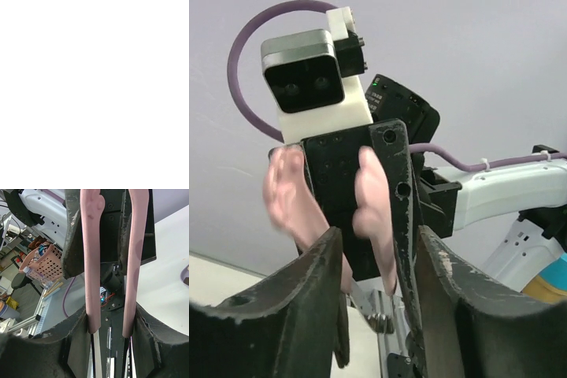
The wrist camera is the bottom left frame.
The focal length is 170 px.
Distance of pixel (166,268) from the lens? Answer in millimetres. 528 millimetres
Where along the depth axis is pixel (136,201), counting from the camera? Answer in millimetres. 86 millimetres
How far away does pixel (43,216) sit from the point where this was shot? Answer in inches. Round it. 17 inches
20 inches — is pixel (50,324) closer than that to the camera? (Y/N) N
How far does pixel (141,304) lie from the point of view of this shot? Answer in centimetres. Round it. 51 centimetres
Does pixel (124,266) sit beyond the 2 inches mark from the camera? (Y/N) Y
